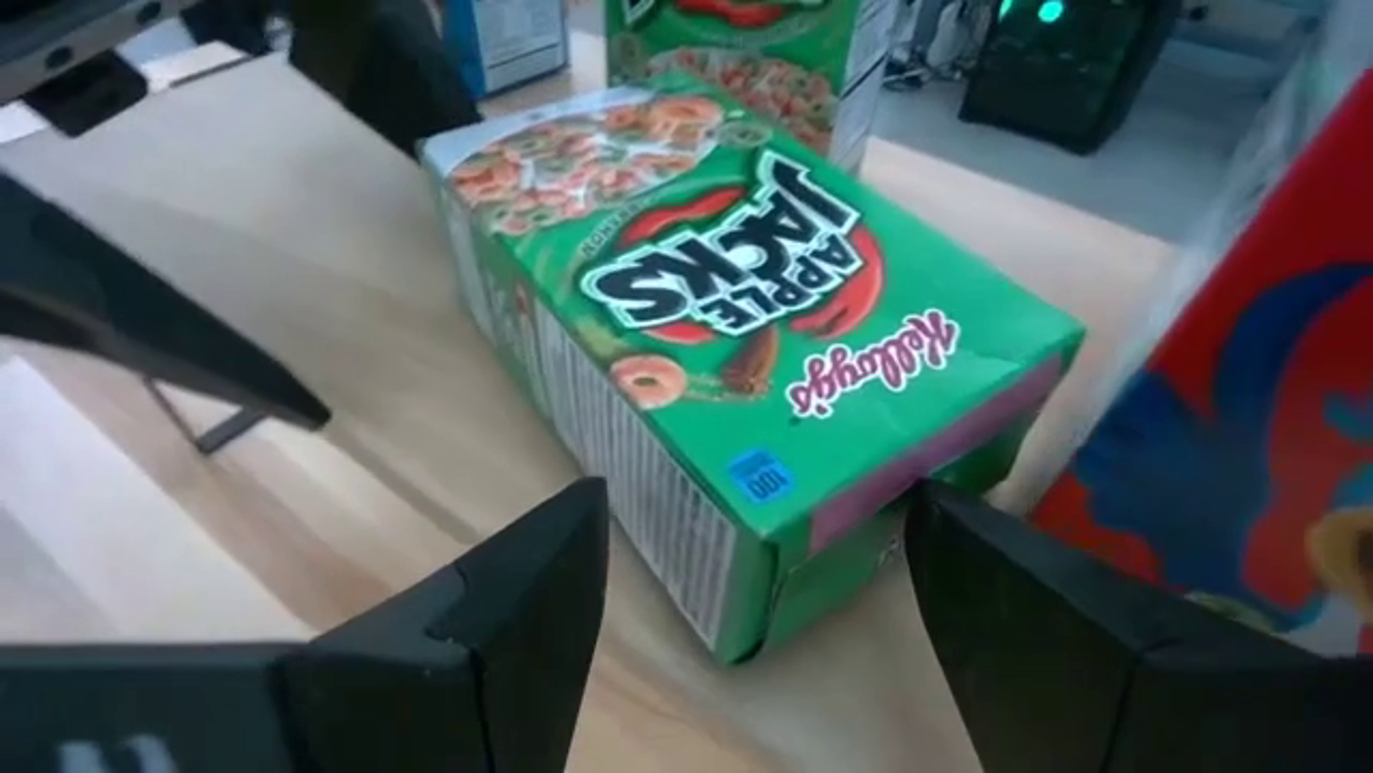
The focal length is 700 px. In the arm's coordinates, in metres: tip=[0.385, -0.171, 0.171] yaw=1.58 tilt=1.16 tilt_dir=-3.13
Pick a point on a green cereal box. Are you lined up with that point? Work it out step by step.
Green cereal box: pixel (775, 357)
Spot straight below the gripper: (761, 508)
Gap right in the image ≈ 0.002 m
Gap up in the image ≈ 0.015 m
Image right, in the arm's axes = (cos(yaw), sin(yaw)) = (cos(1.58), sin(1.58)) = (-0.009, 1.000)
Image up, in the arm's axes = (-sin(yaw), cos(yaw)) = (-1.000, -0.009)
Move = gap right * image right + gap up * image up = 0.002 * (-0.009, 1.000) + 0.015 * (-1.000, -0.009) = (-0.015, 0.002) m
Target = tip + move = (0.385, -0.171) + (-0.015, 0.002) = (0.370, -0.169) m
Length of the move = sqrt((-0.015)^2 + 0.002^2) = 0.015 m
Lined up (within 0.02 m)? 0.015 < 0.02, so yes
